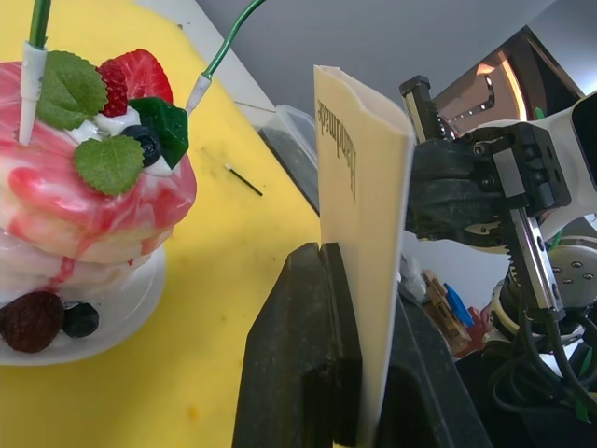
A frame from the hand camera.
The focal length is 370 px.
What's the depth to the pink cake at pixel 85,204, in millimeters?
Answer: 107 millimeters
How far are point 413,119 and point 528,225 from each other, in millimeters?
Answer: 69 millimeters
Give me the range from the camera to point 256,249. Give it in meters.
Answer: 0.284 meters
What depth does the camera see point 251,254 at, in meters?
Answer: 0.276 meters
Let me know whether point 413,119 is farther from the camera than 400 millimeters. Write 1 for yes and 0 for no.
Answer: 0
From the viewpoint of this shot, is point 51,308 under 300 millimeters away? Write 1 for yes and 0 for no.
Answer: 1
